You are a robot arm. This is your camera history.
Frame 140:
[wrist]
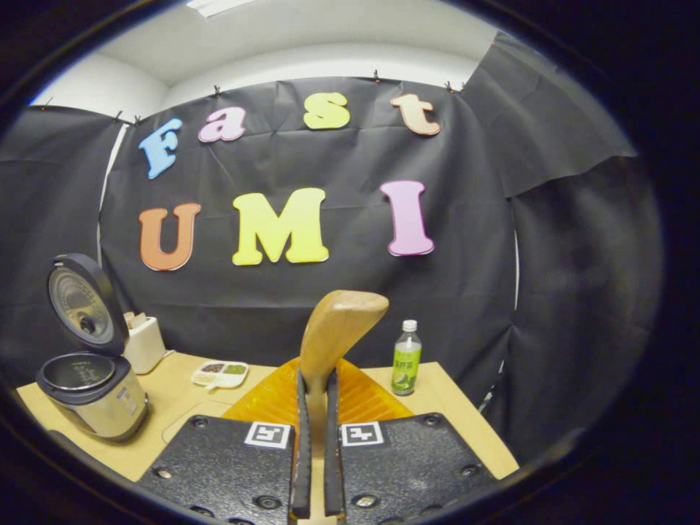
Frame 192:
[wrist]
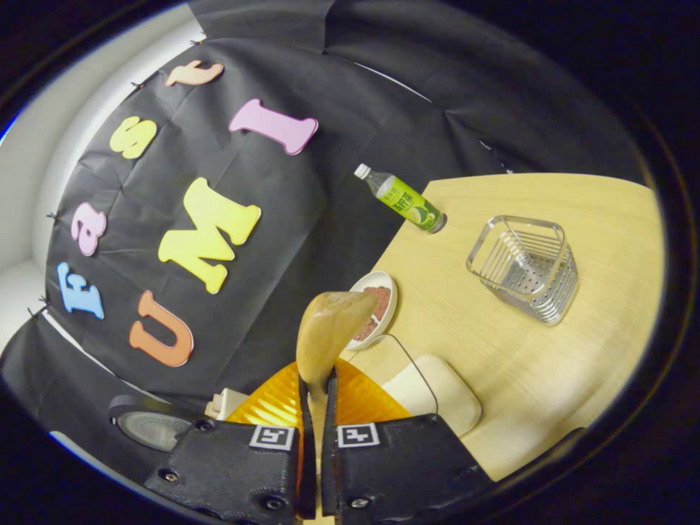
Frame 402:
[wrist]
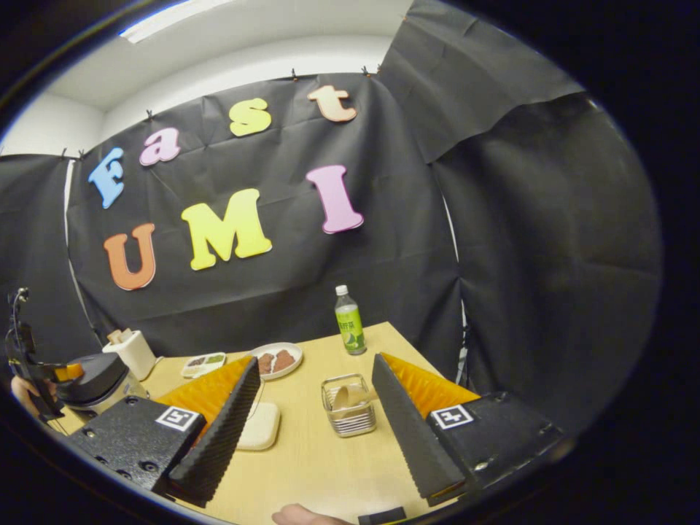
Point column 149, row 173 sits 708 millimetres from the camera.
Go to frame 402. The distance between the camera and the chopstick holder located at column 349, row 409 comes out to 302 millimetres.
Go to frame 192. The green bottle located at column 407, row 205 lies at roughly 452 millimetres from the camera.
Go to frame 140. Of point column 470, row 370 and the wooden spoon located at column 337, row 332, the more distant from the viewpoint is point column 470, row 370.
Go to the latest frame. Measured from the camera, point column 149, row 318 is 710 millimetres away.
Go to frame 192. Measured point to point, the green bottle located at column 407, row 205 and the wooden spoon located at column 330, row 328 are 412 millimetres apart.
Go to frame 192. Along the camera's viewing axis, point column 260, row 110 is 587 millimetres out.
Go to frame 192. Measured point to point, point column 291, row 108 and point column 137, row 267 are 859 millimetres apart.
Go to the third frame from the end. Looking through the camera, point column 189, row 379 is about 480 millimetres away.
